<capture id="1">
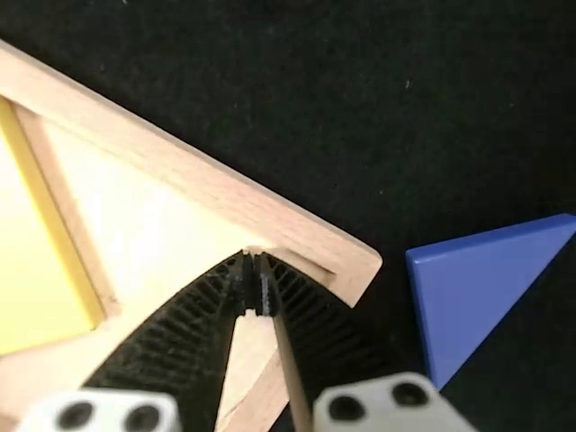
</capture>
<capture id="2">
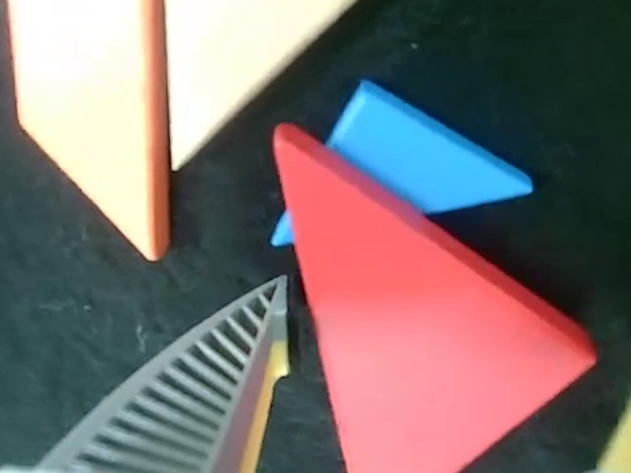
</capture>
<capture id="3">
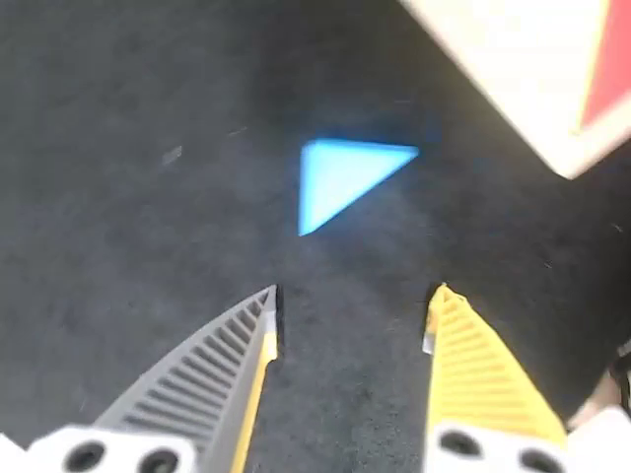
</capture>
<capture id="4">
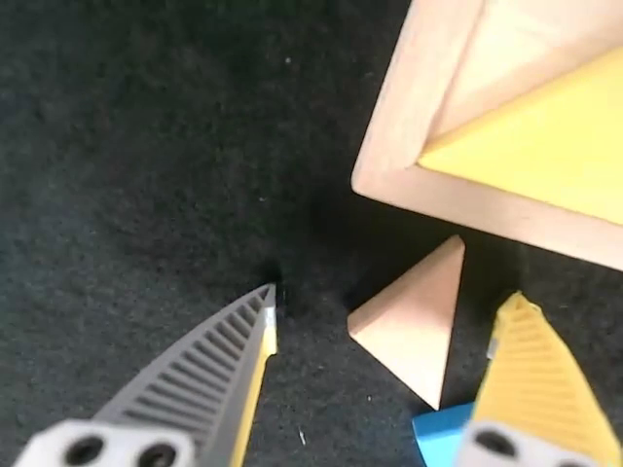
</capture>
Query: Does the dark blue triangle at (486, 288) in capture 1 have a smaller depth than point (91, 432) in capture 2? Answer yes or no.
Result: No.
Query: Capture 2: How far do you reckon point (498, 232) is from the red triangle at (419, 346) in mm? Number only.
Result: 26
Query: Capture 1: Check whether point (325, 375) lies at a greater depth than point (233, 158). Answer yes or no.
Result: No.
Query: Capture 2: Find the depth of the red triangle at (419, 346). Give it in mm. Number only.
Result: 115
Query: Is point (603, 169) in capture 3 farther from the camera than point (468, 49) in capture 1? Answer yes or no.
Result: Yes.
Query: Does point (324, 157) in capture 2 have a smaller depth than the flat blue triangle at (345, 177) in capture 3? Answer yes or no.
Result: Yes.
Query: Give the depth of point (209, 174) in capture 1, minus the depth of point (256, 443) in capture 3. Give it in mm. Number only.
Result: -112
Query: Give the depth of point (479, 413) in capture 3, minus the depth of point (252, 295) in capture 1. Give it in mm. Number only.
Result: -37
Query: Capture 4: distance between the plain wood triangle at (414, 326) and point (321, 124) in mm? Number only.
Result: 54
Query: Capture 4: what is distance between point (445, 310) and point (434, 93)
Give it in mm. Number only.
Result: 51
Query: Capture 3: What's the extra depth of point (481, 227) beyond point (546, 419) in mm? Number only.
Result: 89
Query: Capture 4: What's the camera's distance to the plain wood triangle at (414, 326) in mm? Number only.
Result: 108
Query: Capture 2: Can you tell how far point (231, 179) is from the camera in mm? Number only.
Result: 119
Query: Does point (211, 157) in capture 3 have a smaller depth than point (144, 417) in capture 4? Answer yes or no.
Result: No.
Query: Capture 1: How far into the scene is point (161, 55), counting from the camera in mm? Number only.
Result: 106
